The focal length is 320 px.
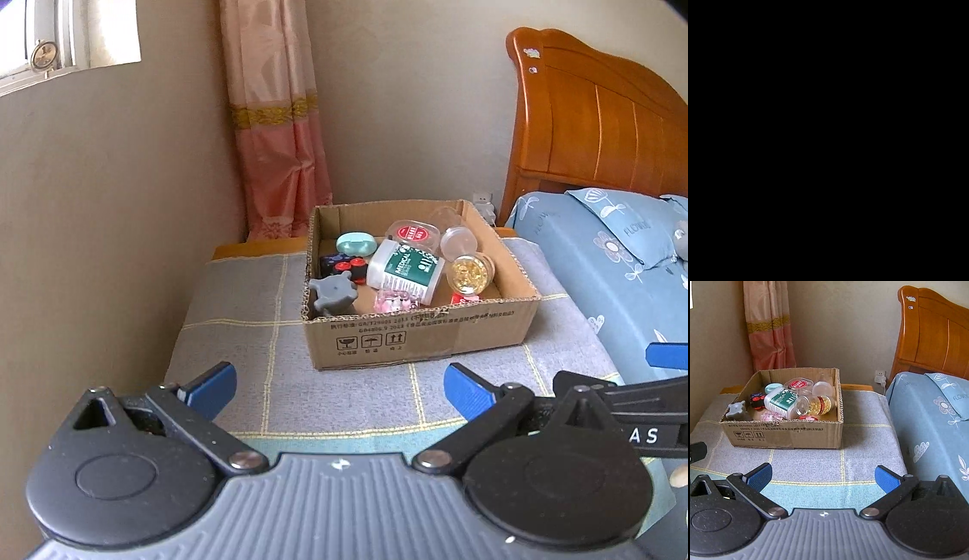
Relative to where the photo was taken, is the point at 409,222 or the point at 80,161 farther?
the point at 409,222

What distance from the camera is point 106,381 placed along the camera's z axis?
299 millimetres

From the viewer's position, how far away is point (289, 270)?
47.8 cm

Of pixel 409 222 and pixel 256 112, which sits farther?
pixel 256 112

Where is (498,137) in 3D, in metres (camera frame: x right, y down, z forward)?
(0.607, -0.585, 1.027)

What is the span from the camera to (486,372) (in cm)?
32.5

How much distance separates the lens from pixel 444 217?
502 millimetres

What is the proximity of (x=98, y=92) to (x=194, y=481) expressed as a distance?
443 millimetres

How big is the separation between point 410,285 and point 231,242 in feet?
1.894

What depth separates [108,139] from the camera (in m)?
0.298

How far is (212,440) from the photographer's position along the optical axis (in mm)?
66

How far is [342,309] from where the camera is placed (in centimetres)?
31.2

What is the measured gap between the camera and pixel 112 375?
1.023ft

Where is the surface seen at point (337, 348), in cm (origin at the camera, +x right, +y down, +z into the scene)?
(-0.2, 5.9, 31.6)

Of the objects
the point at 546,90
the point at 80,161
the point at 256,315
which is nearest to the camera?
the point at 80,161

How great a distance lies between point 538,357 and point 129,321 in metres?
0.527

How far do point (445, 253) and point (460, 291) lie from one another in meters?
0.093

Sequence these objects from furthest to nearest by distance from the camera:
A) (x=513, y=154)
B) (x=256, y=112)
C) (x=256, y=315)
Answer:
(x=513, y=154), (x=256, y=112), (x=256, y=315)

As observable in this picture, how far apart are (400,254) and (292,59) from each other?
56.6 cm

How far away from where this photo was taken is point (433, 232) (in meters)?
0.446

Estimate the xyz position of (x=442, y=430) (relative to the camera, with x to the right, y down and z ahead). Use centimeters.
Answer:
(9.8, 13.7, 27.8)

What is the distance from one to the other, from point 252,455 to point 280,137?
0.796 m

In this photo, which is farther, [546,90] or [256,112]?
[546,90]
